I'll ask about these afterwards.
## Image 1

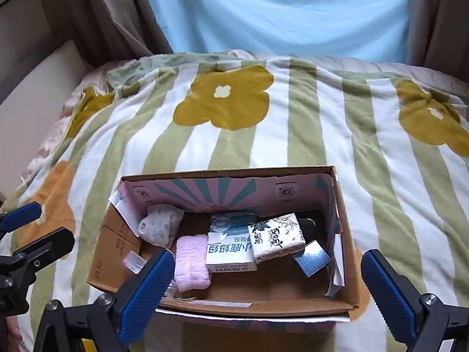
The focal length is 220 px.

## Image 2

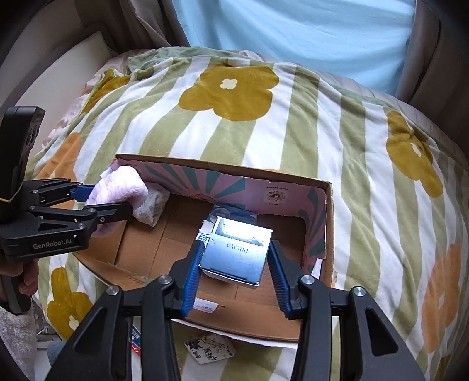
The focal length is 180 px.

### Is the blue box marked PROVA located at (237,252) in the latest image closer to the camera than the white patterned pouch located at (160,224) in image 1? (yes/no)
yes

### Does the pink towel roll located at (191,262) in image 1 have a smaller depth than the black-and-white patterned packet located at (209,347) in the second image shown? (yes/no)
no

